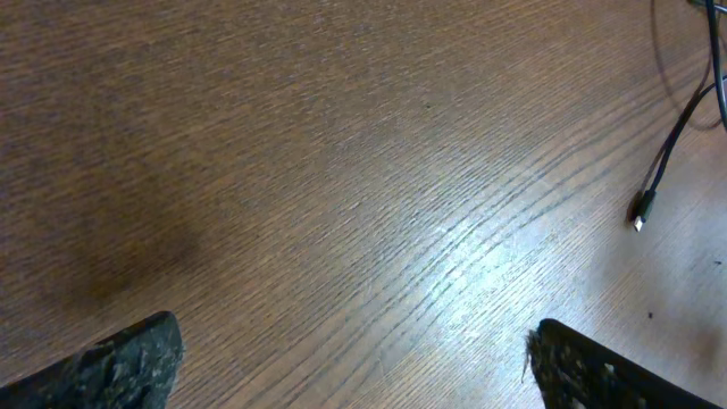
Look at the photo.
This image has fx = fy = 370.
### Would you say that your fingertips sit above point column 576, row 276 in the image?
No.

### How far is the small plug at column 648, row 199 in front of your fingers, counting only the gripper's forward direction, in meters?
About 0.143 meters.

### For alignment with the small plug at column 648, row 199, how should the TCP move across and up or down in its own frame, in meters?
0.183 meters right, 0.028 meters down.

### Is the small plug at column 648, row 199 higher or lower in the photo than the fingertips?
Higher.

